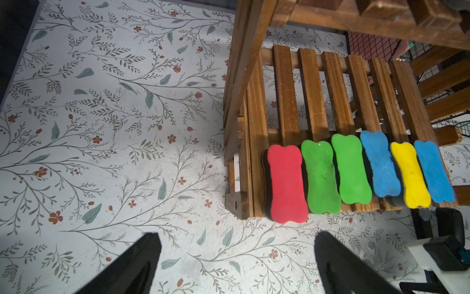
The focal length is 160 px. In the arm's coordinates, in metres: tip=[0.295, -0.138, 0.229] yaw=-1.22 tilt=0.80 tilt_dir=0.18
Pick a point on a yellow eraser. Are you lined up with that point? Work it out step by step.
Yellow eraser: at (417, 195)
Where the gripper would land, going straight down: (214, 215)
Error right in the image ≈ 0.205 m
Error up in the image ≈ 0.025 m
Image right, in the arm's axes = (cos(yaw), sin(yaw)) = (cos(-1.22), sin(-1.22)) = (0.344, -0.939)
Image up, in the arm's axes = (-sin(yaw), cos(yaw)) = (0.939, 0.344)
Move = error right · image right + error up · image up = 0.205 · (0.344, -0.939) + 0.025 · (0.939, 0.344) = (0.094, -0.184) m
Target = tip + move = (0.295, -0.138) + (0.094, -0.184) = (0.389, -0.322) m
Distance to move = √(0.094² + (-0.184)²) = 0.207 m
Lined up (within 0.02 m)? 0.207 ≥ 0.02, so no
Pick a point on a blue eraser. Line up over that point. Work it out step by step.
Blue eraser: at (385, 182)
Where the gripper would land, going straight down: (214, 215)
Error right in the image ≈ 0.173 m
Error up in the image ≈ 0.038 m
Image right, in the arm's axes = (cos(yaw), sin(yaw)) = (cos(-1.22), sin(-1.22)) = (0.344, -0.939)
Image up, in the arm's axes = (-sin(yaw), cos(yaw)) = (0.939, 0.344)
Move = error right · image right + error up · image up = 0.173 · (0.344, -0.939) + 0.038 · (0.939, 0.344) = (0.095, -0.149) m
Target = tip + move = (0.295, -0.138) + (0.095, -0.149) = (0.390, -0.287) m
Distance to move = √(0.095² + (-0.149)²) = 0.177 m
Lined up before the move (within 0.02 m)? 0.177 ≥ 0.02, so no
